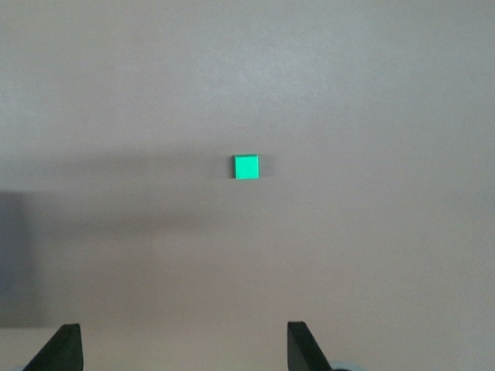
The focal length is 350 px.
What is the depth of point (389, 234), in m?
0.594
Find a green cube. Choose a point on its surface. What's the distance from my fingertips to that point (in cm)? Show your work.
Where the fingertips would meet: pixel (185, 329), depth ≈ 16.4 cm
Green cube: pixel (247, 167), depth ≈ 53.5 cm
Ahead = object depth - fingertip depth = 53.5 - 16.4 = 37.1 cm
Right of the fingertips ≈ 7.0 cm
Down from the fingertips ≈ -11.2 cm
Distance = √(ahead² + right² + down²) = √(37.1² + 7.0² + (-11.2)²) = 39.4 cm
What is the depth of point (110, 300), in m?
0.641
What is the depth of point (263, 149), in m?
0.561
